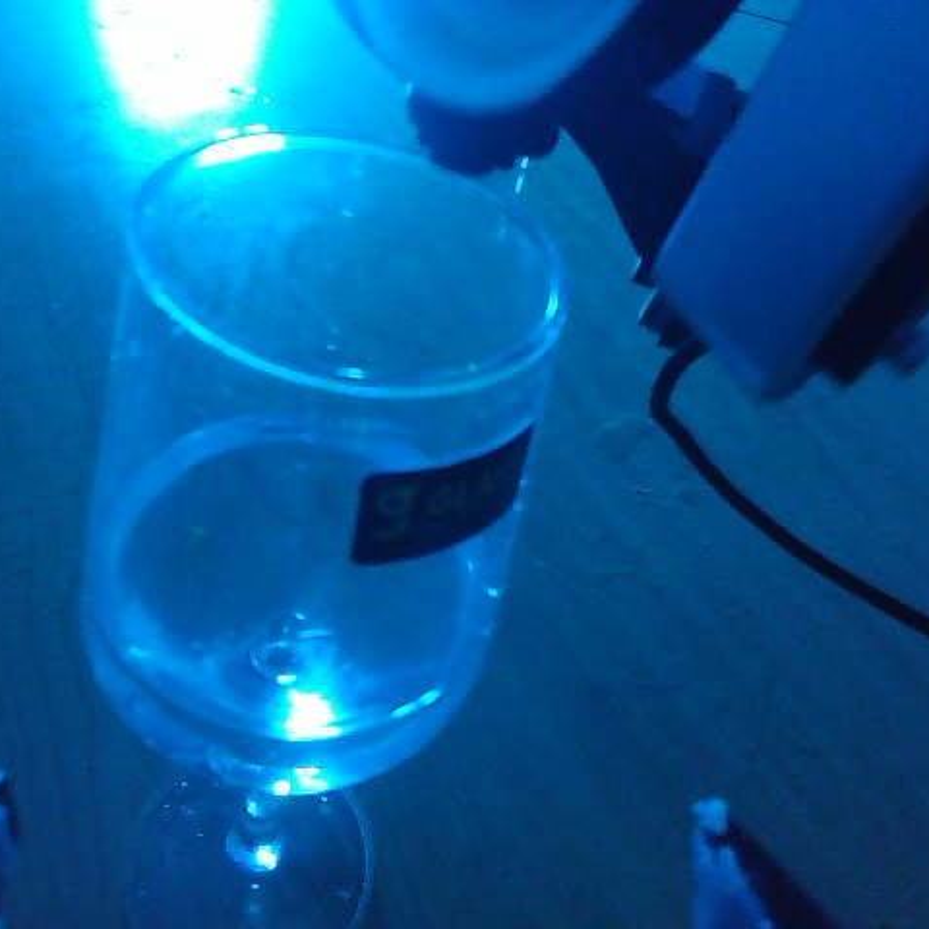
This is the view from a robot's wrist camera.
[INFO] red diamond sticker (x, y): Not found.
